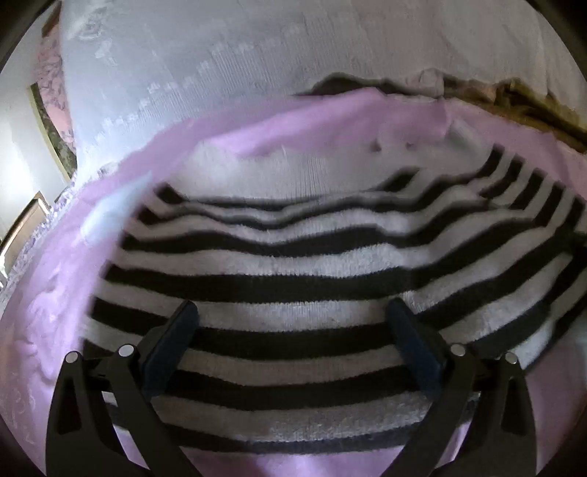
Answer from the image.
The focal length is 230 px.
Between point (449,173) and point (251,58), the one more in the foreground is point (449,173).
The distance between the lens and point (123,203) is 23.9 cm.
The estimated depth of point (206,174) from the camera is 18.1 cm.
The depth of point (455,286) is 9.2 cm.
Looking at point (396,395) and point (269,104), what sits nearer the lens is point (396,395).
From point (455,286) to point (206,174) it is 19.8 cm.
